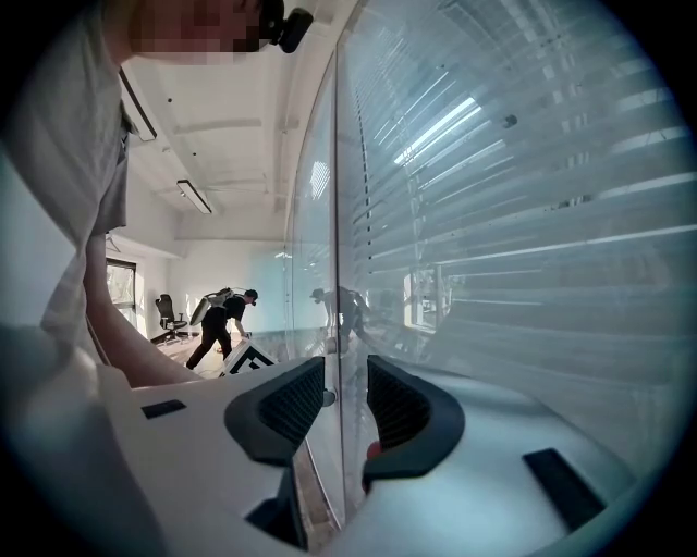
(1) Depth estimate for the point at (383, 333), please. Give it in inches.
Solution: 8.1 inches
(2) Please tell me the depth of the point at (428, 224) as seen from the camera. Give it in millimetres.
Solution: 140 millimetres
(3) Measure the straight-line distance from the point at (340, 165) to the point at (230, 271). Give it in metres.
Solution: 4.461 metres
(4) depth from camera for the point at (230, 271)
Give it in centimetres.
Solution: 366.5 centimetres
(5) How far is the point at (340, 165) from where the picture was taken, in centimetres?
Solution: 30.6 centimetres
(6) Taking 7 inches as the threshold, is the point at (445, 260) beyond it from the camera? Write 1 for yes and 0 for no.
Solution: 0
